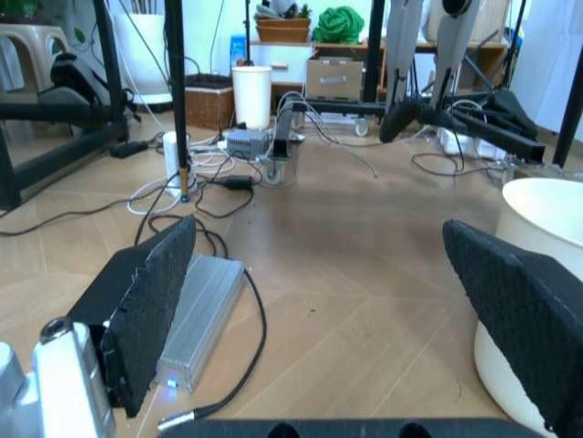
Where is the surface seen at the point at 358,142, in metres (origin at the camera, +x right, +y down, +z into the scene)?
(0.397, -0.334, 1.707)

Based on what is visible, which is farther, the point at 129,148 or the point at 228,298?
the point at 129,148

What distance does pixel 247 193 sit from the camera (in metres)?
1.129

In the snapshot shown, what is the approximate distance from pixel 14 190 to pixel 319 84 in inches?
64.05

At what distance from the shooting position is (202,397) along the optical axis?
0.493 meters

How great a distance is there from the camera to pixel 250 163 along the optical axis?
54.37 inches

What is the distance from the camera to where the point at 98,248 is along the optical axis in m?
0.819

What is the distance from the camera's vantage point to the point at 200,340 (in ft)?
1.705

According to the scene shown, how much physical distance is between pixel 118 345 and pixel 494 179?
1559 mm

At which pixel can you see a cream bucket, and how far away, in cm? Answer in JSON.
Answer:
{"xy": [522, 226], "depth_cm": 39.6}

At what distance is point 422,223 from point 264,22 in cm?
166.4

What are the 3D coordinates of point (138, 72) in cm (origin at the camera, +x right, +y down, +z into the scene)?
(-109.8, -79.7, 211.7)

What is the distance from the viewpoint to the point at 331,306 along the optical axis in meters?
0.669

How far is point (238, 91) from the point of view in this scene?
1.758m

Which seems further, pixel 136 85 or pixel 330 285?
pixel 136 85

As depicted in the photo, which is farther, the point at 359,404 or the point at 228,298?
the point at 228,298

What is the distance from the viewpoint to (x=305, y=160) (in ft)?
4.769

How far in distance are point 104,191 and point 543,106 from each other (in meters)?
2.366
